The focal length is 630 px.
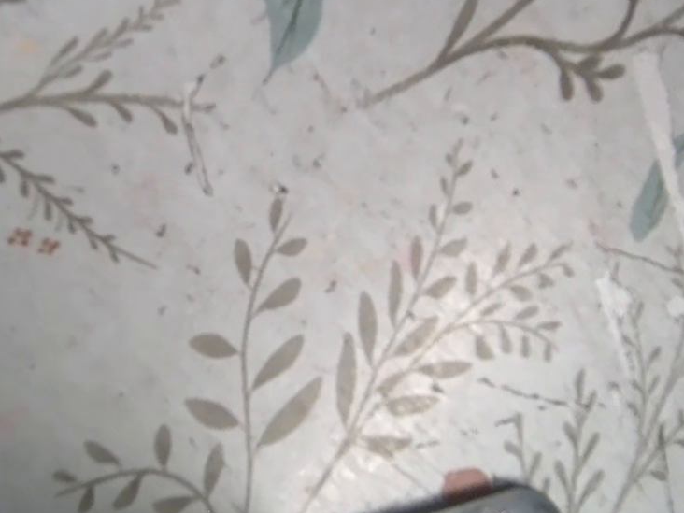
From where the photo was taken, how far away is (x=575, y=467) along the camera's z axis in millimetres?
120

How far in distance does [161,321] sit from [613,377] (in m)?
0.083

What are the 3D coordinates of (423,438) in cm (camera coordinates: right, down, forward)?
(1.3, 2.9, 10.8)

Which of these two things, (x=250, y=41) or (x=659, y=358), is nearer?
(x=250, y=41)

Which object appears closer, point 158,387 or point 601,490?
point 158,387

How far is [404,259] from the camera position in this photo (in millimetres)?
104

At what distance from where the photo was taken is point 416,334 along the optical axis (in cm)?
10.6

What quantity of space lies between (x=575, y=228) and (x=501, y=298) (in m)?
0.018

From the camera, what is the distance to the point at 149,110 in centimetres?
8.7

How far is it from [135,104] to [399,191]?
4.3 cm

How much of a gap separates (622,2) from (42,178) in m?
0.099

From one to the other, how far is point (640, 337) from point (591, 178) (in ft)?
0.098

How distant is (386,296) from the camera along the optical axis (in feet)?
0.338

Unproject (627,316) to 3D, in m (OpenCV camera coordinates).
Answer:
(0.051, 0.010, 0.123)

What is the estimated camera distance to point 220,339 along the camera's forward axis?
0.093m

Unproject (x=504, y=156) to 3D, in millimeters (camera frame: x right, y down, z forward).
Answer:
(26, -15, 110)

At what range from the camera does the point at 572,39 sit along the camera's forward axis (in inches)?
4.47

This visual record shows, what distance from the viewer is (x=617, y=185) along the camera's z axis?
11.9 cm

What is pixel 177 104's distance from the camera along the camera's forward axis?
0.088 m

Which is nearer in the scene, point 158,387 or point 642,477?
point 158,387

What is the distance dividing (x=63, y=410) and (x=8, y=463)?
0.39 inches
